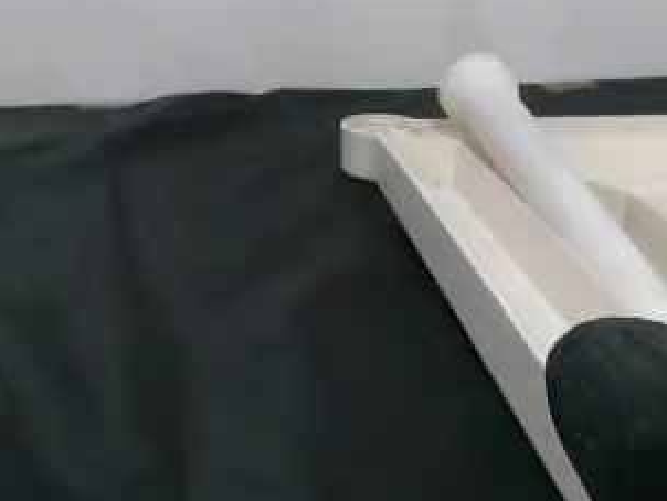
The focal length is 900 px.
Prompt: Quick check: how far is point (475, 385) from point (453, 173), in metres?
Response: around 0.173 m

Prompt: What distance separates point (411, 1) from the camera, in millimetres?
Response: around 798 mm

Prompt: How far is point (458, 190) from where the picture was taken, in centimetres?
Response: around 49.4 cm

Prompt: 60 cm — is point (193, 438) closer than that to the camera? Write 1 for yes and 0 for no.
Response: 1

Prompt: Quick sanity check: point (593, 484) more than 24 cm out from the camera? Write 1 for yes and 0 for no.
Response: 0

